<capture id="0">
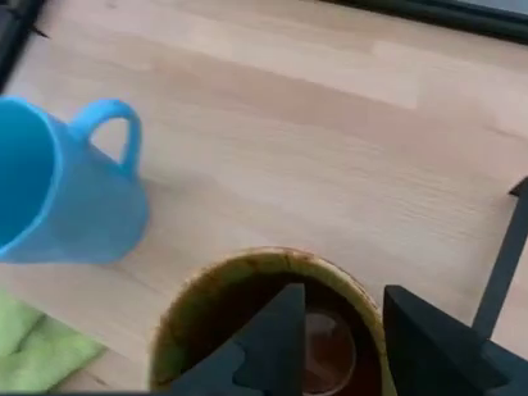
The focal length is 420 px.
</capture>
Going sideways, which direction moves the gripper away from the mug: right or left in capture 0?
right
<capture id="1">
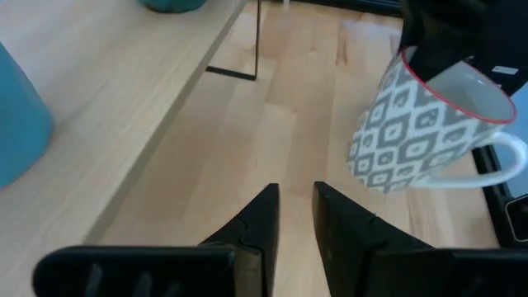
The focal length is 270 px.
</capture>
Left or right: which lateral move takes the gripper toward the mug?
right
